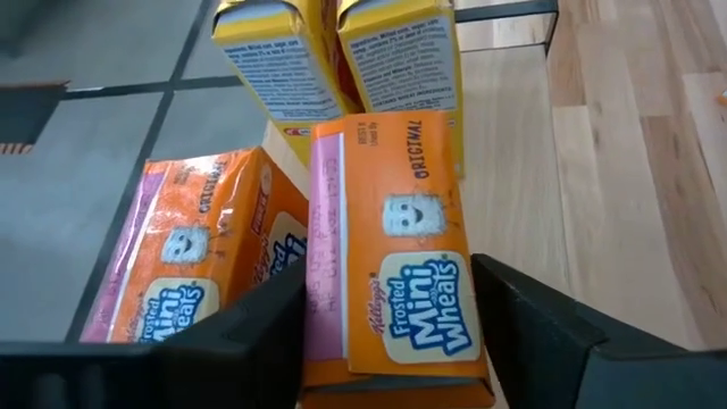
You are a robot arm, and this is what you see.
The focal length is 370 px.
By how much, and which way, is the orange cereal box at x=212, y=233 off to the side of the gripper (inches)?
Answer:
2.0 left
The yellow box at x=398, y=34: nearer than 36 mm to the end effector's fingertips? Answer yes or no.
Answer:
no
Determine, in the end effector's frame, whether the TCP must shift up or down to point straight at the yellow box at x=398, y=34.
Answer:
up
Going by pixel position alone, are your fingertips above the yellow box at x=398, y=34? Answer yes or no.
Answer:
no
